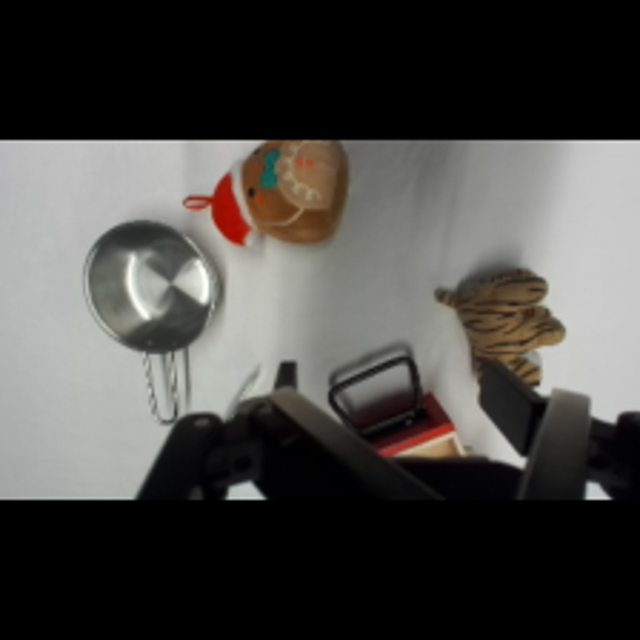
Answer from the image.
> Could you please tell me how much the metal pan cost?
I'm sorry, but I can't tell the pan's price from a photo.
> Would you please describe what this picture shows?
A robot's gripper is above a white surface with a shiny metal pan, a brown plush toy with a red and white hat, a striped plush toy, and a red object with a black frame next to it.
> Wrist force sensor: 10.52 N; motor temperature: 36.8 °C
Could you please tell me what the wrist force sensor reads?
The wrist force sensor reads 10.52 N.
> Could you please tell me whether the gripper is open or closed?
The gripper is open.
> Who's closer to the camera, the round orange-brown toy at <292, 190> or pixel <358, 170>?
The round orange-brown toy at <292, 190>.
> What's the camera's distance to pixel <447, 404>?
414 mm.
